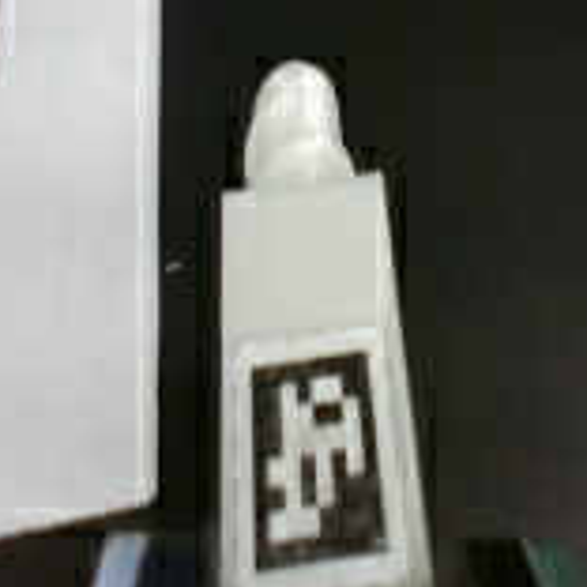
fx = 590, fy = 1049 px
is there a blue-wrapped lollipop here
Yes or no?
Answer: No
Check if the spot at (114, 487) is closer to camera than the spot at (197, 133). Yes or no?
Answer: Yes
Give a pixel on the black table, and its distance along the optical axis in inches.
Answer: (543, 148), 6.1 inches
